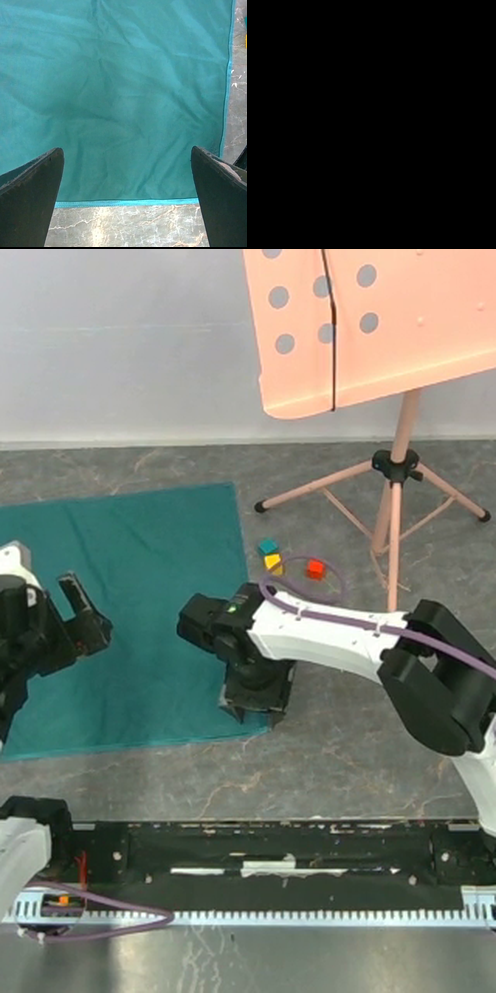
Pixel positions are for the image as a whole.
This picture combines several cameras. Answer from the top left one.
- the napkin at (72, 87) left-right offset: left 0.071 meters
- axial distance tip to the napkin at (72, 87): 0.142 meters
